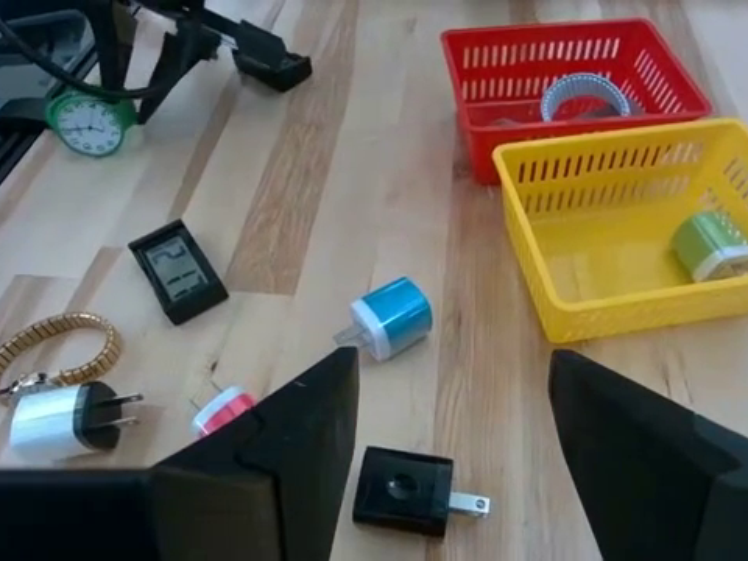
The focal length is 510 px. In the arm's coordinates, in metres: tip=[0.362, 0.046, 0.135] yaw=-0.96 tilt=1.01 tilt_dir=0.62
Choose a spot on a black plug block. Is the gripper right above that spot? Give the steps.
Black plug block: at (405, 486)
Spot straight below the gripper: (436, 504)
Gap right in the picture ≈ -0.012 m
Gap up in the picture ≈ 0.007 m
Picture right, in the arm's axes = (cos(yaw), sin(yaw)) = (cos(-0.96), sin(-0.96)) = (0.574, -0.819)
Picture up, in the arm's axes = (-sin(yaw), cos(yaw)) = (0.819, 0.574)
Move = gap right × picture right + gap up × picture up = -0.012 × (0.574, -0.819) + 0.007 × (0.819, 0.574) = (-0.001, 0.014) m
New position = tip + move = (0.362, 0.046) + (-0.001, 0.014) = (0.361, 0.060) m
Length of the move = √((-0.001)² + 0.014²) = 0.014 m
Lined up (within 0.02 m)? 0.014 < 0.02, so yes
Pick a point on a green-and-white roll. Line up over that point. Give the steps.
Green-and-white roll: at (716, 246)
Spot straight below the gripper: (436, 504)
Gap right in the picture ≈ 0.158 m
Gap up in the picture ≈ 0.131 m
Picture right, in the arm's axes = (cos(yaw), sin(yaw)) = (cos(-0.96), sin(-0.96)) = (0.574, -0.819)
Picture up, in the arm's axes = (-sin(yaw), cos(yaw)) = (0.819, 0.574)
Move = gap right × picture right + gap up × picture up = 0.158 × (0.574, -0.819) + 0.131 × (0.819, 0.574) = (0.198, -0.054) m
New position = tip + move = (0.362, 0.046) + (0.198, -0.054) = (0.560, -0.008) m
Length of the move = √(0.198² + (-0.054)²) = 0.205 m
Already lined up (within 0.02 m)? 0.205 ≥ 0.02, so no
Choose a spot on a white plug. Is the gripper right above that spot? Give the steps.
White plug: at (61, 413)
Spot straight below the gripper: (436, 504)
Gap right in the picture ≈ -0.171 m
Gap up in the picture ≈ 0.040 m
Picture right, in the arm's axes = (cos(yaw), sin(yaw)) = (cos(-0.96), sin(-0.96)) = (0.574, -0.819)
Picture up, in the arm's axes = (-sin(yaw), cos(yaw)) = (0.819, 0.574)
Move = gap right × picture right + gap up × picture up = -0.171 × (0.574, -0.819) + 0.040 × (0.819, 0.574) = (-0.065, 0.163) m
New position = tip + move = (0.362, 0.046) + (-0.065, 0.163) = (0.297, 0.209) m
Length of the move = √((-0.065)² + 0.163²) = 0.175 m
Lined up (within 0.02 m)? 0.175 ≥ 0.02, so no
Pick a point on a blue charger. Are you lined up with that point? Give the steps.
Blue charger: at (393, 317)
Spot straight below the gripper: (436, 504)
Gap right in the picture ≈ -0.019 m
Gap up in the picture ≈ 0.090 m
Picture right, in the arm's axes = (cos(yaw), sin(yaw)) = (cos(-0.96), sin(-0.96)) = (0.574, -0.819)
Picture up, in the arm's axes = (-sin(yaw), cos(yaw)) = (0.819, 0.574)
Move = gap right × picture right + gap up × picture up = -0.019 × (0.574, -0.819) + 0.090 × (0.819, 0.574) = (0.063, 0.067) m
New position = tip + move = (0.362, 0.046) + (0.063, 0.067) = (0.425, 0.113) m
Length of the move = √(0.063² + 0.067²) = 0.092 m
Lined up (within 0.02 m)? 0.092 ≥ 0.02, so no
